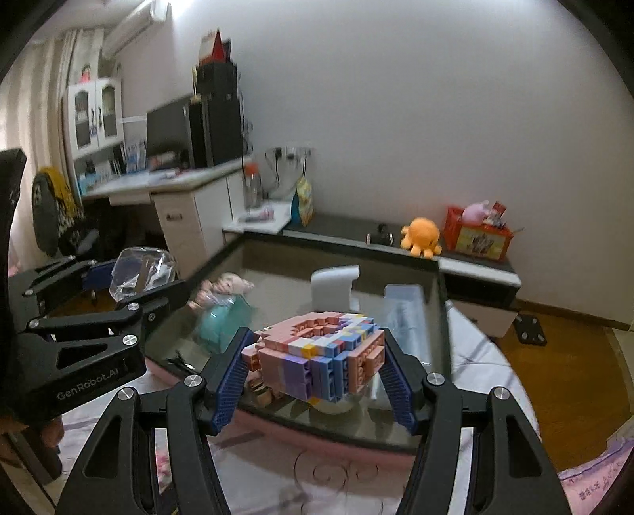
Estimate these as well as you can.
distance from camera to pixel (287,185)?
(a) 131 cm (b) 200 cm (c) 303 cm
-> (a) 131 cm
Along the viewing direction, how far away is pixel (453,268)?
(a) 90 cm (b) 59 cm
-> (a) 90 cm
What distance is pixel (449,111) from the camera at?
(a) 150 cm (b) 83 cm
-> (b) 83 cm
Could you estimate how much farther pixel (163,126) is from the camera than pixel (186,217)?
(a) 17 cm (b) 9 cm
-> (a) 17 cm
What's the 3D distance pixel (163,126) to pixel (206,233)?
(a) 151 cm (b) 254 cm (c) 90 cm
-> (c) 90 cm
